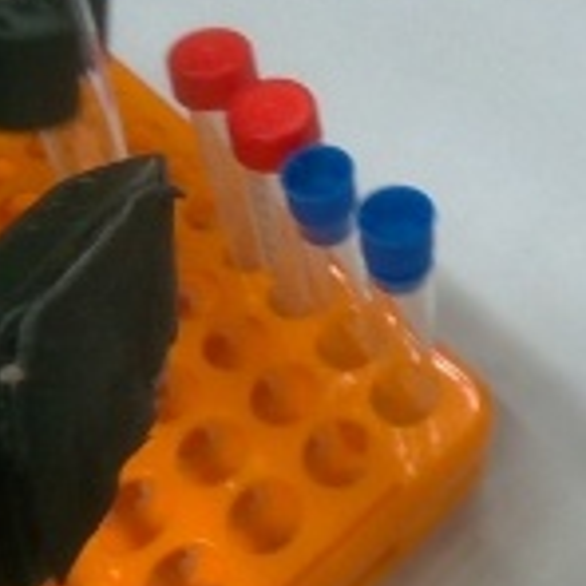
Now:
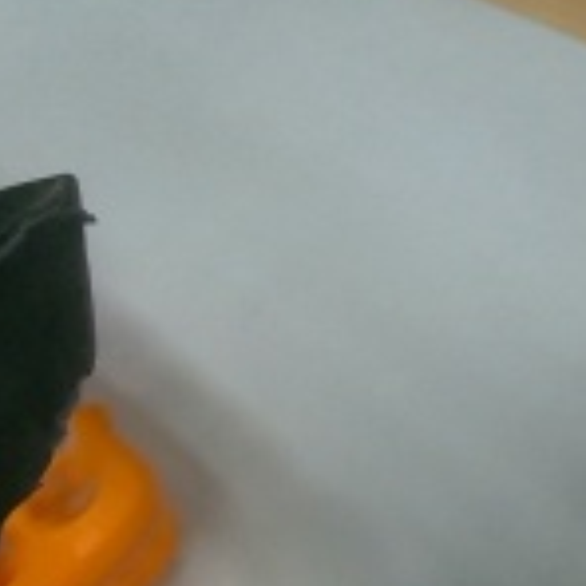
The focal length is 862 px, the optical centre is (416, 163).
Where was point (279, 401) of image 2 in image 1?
[561, 341]
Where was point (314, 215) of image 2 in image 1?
[582, 165]
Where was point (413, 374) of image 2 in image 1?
out of view
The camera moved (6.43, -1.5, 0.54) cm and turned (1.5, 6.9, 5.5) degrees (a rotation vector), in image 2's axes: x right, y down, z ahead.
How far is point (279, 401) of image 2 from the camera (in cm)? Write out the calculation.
Same point in image 1: (561, 341)
Lens distortion: small
With the camera's turn undone = (561, 341) rotated by (-1.5, -6.9, -5.5) degrees = (474, 352)
Shift in x = 474 - 279 = 195 px
Pixels from centre = 474 - 416 = 58 px
Depth = (focal length × move right - pixels from centre × move ahead) / shift = (862 × 6.43 - 58 × 0.54) / 195 = (5542.66 - 31.32) / 195 = 5511.34 / 195 = 28.3 cm
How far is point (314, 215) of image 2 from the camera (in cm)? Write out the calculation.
Same point in image 1: (582, 165)
Lens distortion: small
With the camera's turn undone = (582, 165) rotated by (-1.5, -6.9, -5.5) degrees = (477, 177)
Shift in x = 477 - 314 = 163 px
Pixels from centre = 477 - 416 = 61 px
Depth = (focal length × move right - pixels from centre × move ahead) / shift = (862 × 6.43 - 61 × 0.54) / 163 = (5542.66 - 32.94) / 163 = 5509.72 / 163 = 33.8 cm
